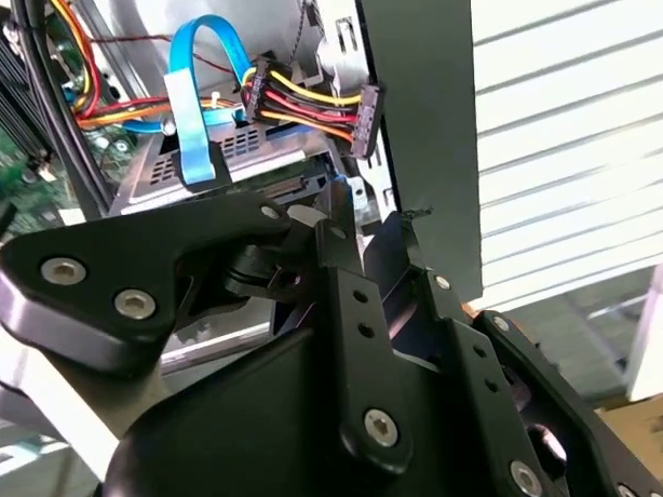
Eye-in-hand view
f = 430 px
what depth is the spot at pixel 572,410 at approximately 9.3 cm
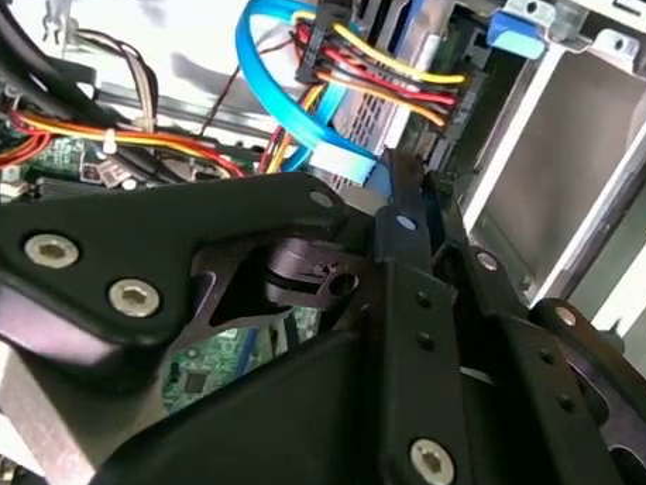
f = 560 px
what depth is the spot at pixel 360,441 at approximately 6.9 cm
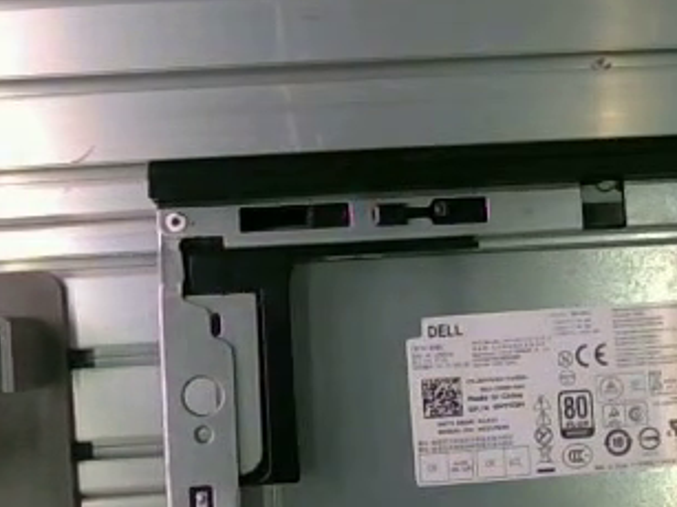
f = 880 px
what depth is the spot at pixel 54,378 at approximately 36.5 cm
